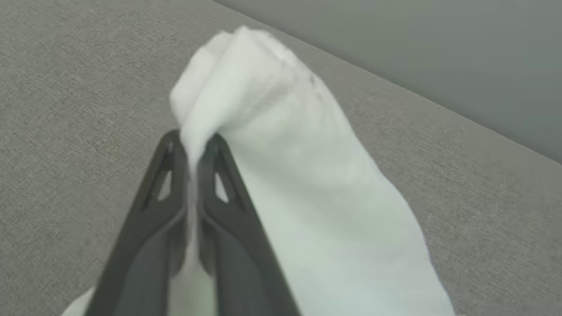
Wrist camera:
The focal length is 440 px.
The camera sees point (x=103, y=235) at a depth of 25.2 centimetres.
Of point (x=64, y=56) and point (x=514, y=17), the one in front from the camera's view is point (x=64, y=56).
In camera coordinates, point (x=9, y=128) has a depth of 28.3 centimetres.
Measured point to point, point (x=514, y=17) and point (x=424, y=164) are 26.5 centimetres apart.
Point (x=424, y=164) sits 31.6 centimetres from the camera.
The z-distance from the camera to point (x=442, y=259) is 27.4 centimetres.
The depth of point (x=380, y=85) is 36.3 centimetres.
